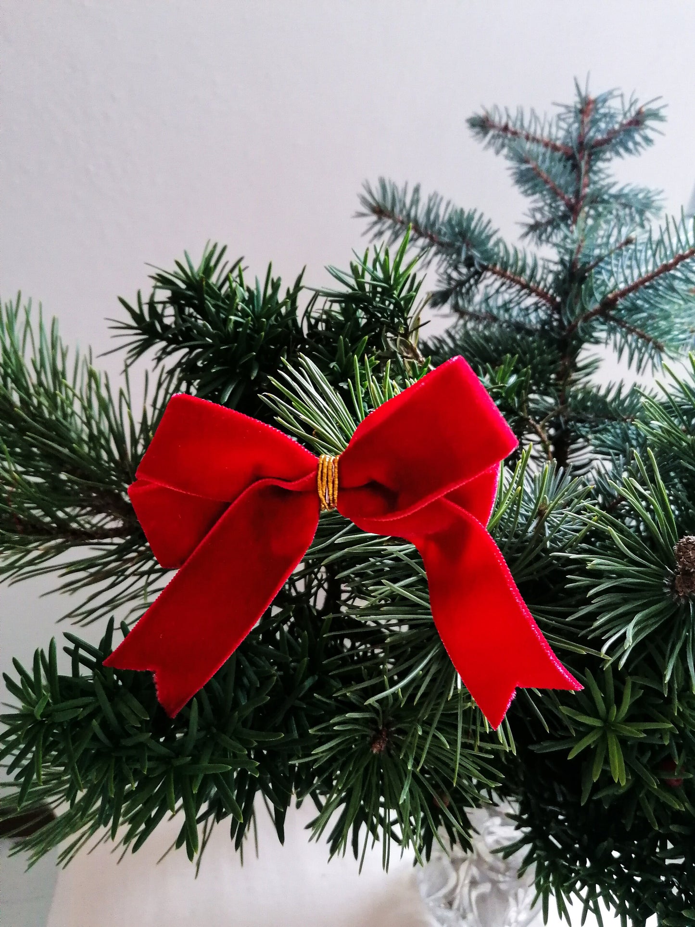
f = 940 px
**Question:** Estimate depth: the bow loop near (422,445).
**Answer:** about 21.9 cm

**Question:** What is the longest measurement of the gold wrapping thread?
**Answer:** about 1.4 cm

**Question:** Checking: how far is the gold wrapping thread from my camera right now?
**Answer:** about 22.7 cm

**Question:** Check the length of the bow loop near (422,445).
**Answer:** about 4.3 cm

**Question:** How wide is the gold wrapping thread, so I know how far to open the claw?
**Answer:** about 0.5 cm

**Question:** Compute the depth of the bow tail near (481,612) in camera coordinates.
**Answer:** about 21.9 cm

